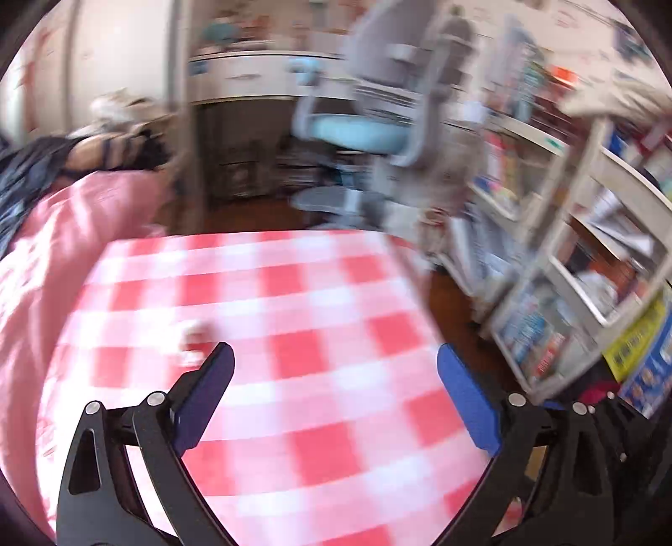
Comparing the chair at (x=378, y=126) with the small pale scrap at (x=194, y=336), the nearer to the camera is the small pale scrap.
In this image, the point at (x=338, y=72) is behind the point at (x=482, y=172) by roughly 13.1 centimetres.
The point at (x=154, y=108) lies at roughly 60.9 centimetres from the camera.
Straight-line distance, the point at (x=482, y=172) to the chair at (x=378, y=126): 37.1 centimetres.
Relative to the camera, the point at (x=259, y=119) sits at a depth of 127.3 centimetres.
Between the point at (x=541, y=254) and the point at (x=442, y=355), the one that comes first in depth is the point at (x=442, y=355).
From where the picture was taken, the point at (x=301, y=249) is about 36.7 centimetres away.
